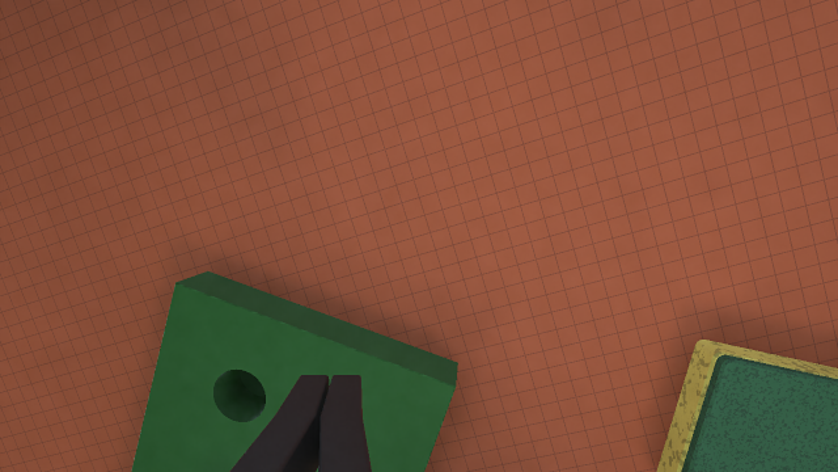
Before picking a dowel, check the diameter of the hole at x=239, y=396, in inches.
Roughly 1.0 inches

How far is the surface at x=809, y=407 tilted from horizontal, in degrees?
Roughly 0°

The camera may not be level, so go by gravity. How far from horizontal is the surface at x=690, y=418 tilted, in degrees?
Roughly 88°

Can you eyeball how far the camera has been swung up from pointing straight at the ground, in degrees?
Roughly 11°

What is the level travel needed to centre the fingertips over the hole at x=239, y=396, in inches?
Roughly 3.2 inches

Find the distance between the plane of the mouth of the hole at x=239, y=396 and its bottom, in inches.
Roughly 0.9 inches

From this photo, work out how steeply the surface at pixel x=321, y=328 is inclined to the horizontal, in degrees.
Roughly 90°

